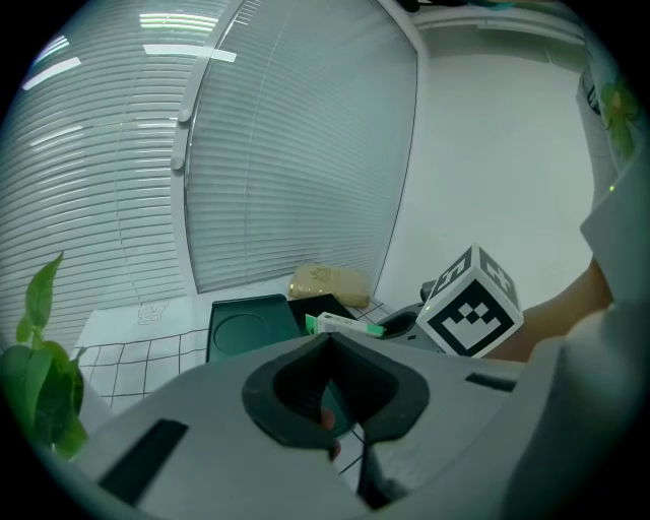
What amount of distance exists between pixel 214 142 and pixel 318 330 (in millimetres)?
483

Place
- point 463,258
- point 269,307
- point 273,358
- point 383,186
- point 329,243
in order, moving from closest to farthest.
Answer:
point 273,358
point 463,258
point 269,307
point 329,243
point 383,186

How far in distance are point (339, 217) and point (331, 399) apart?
0.62m

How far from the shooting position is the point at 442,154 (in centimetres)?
68.1

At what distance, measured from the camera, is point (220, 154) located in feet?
0.97

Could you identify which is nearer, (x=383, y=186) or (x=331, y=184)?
(x=331, y=184)

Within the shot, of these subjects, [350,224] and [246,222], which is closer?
[246,222]

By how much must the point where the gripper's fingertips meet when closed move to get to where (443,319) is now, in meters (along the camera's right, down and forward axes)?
(0.082, -0.007, -0.014)

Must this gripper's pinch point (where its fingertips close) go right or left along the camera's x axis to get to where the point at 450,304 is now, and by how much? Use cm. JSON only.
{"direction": "right", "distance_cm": 8.3}

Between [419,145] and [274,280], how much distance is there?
3.760 ft

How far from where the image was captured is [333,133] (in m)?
0.47

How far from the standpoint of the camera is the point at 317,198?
540 millimetres

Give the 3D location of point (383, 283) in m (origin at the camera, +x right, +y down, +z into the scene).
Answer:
(0.449, 0.191, 1.148)

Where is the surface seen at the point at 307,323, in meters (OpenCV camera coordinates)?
(-0.032, 0.110, 0.250)

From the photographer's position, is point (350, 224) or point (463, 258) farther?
point (350, 224)

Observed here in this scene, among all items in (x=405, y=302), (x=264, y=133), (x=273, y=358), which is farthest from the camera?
(x=405, y=302)

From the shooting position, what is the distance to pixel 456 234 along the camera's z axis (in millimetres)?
726

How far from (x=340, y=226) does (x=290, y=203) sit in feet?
0.88

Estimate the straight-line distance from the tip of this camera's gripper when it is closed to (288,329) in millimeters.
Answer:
150

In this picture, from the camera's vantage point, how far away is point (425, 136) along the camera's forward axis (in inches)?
28.25

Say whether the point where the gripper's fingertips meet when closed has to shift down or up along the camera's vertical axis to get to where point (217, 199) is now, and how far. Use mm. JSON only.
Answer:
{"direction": "up", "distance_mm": 210}

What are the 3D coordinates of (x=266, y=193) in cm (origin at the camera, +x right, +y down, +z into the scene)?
(-17.6, -19.7, 41.9)

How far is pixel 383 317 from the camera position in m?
0.38

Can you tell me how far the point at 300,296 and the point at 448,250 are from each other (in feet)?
2.94

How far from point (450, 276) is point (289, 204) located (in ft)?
1.56

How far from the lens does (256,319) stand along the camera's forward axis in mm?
236

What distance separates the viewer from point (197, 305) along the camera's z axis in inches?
12.48
